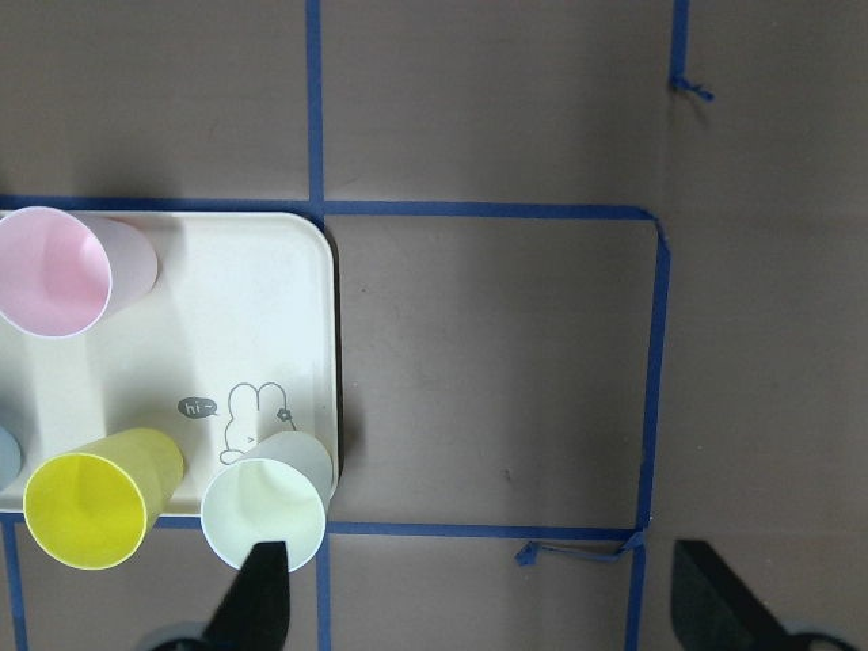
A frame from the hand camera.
How far ahead of the fingertips is the tray at (221, 360), measured along the gripper's pointing direction?
A: 18.2 cm
B: 29.1 cm
B
Please report the left/right offset of the tray at (221, 360) from the gripper.
A: 16.9 cm to the left
B: 16.9 cm to the right
A
